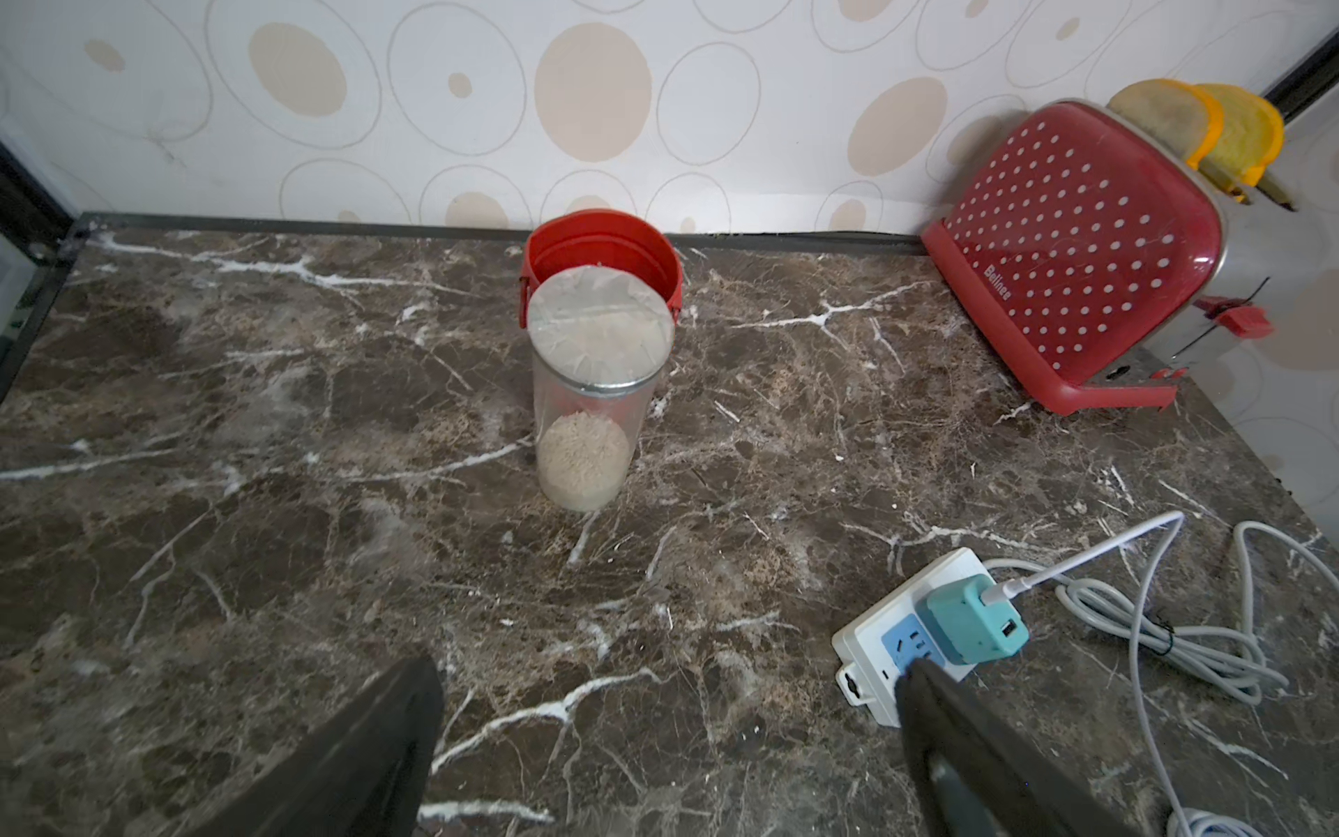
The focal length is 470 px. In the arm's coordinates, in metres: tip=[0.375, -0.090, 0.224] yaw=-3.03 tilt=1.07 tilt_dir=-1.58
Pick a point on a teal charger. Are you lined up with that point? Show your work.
Teal charger: at (970, 615)
Going straight down, the gripper lands at: (583, 726)
Gap right in the image: about 0.219 m
Gap up in the image: about 0.052 m
Image right, in the arm's axes = (cos(yaw), sin(yaw)) = (cos(-3.03), sin(-3.03)) = (-0.994, -0.111)
Image up, in the arm's axes = (-sin(yaw), cos(yaw)) = (0.111, -0.994)
Move = gap right * image right + gap up * image up = 0.219 * (-0.994, -0.111) + 0.052 * (0.111, -0.994) = (-0.212, -0.076) m
Target = tip + move = (0.375, -0.090) + (-0.212, -0.076) = (0.163, -0.166) m
Distance to move = sqrt((-0.212)^2 + (-0.076)^2) = 0.225 m
Lined up (within 0.02 m)? 0.225 >= 0.02, so no
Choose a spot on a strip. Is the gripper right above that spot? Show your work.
Strip: at (863, 651)
Going straight down, the gripper lands at: (583, 726)
Gap right in the image: about 0.170 m
Gap up in the image: about 0.037 m
Image right, in the arm's axes = (cos(yaw), sin(yaw)) = (cos(-3.03), sin(-3.03)) = (-0.994, -0.111)
Image up, in the arm's axes = (-sin(yaw), cos(yaw)) = (0.111, -0.994)
Move = gap right * image right + gap up * image up = 0.170 * (-0.994, -0.111) + 0.037 * (0.111, -0.994) = (-0.165, -0.056) m
Target = tip + move = (0.375, -0.090) + (-0.165, -0.056) = (0.210, -0.146) m
Distance to move = sqrt((-0.165)^2 + (-0.056)^2) = 0.174 m
Lined up (within 0.02 m)? 0.174 >= 0.02, so no
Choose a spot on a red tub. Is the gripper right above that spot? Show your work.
Red tub: at (602, 252)
Going straight down, the gripper lands at: (583, 726)
Gap right in the image: about -0.019 m (measured parallel to the ground, though from here the point appears right of the landing spot)
Gap up in the image: about 0.263 m
Image right, in the arm's axes = (cos(yaw), sin(yaw)) = (cos(-3.03), sin(-3.03)) = (-0.994, -0.111)
Image up, in the arm's axes = (-sin(yaw), cos(yaw)) = (0.111, -0.994)
Move = gap right * image right + gap up * image up = -0.019 * (-0.994, -0.111) + 0.263 * (0.111, -0.994) = (0.048, -0.259) m
Target = tip + move = (0.375, -0.090) + (0.048, -0.259) = (0.423, -0.349) m
Distance to move = sqrt(0.048^2 + (-0.259)^2) = 0.263 m
Lined up (within 0.02 m)? 0.263 >= 0.02, so no
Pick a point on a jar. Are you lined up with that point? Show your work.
Jar: at (586, 406)
Going straight down, the gripper lands at: (583, 726)
Gap right in the image: about -0.019 m
Gap up in the image: about 0.118 m
Image right, in the arm's axes = (cos(yaw), sin(yaw)) = (cos(-3.03), sin(-3.03)) = (-0.994, -0.111)
Image up, in the arm's axes = (-sin(yaw), cos(yaw)) = (0.111, -0.994)
Move = gap right * image right + gap up * image up = -0.019 * (-0.994, -0.111) + 0.118 * (0.111, -0.994) = (0.032, -0.115) m
Target = tip + move = (0.375, -0.090) + (0.032, -0.115) = (0.407, -0.205) m
Distance to move = sqrt(0.032^2 + (-0.115)^2) = 0.119 m
Lined up (within 0.02 m)? 0.119 >= 0.02, so no
